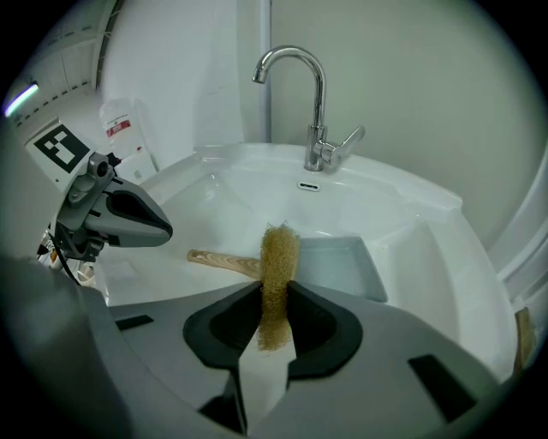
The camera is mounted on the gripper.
From the lens, point <295, 286> is about 8.9 cm away.
The range from the camera to point <328, 271> is 25.6 cm.
Looking through the camera, point <254, 132> is about 43.6 cm away.
Relative to the camera, point <175, 168> sits at a depth of 39.1 cm.
The vector from point <175, 168> to point <366, 231> has a length of 64.2 cm.
